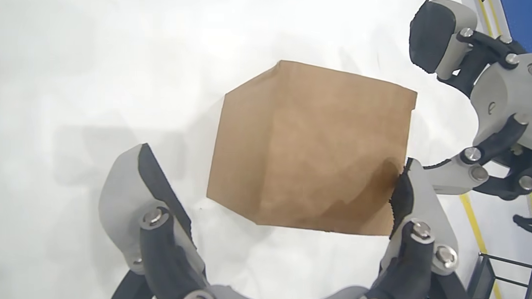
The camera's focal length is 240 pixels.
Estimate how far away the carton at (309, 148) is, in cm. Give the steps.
True span ≈ 7.5 cm
Opposite edges: (294, 227), (326, 68)
Apparent span = √((326 − 294)² + (227 − 68)²) = 162 px
Distance = focal length × true span / apparent span = 240 × 7.5 / 162 = 11.1 cm
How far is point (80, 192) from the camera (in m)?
0.126
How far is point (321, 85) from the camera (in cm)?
11.1
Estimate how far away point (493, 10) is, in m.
2.183
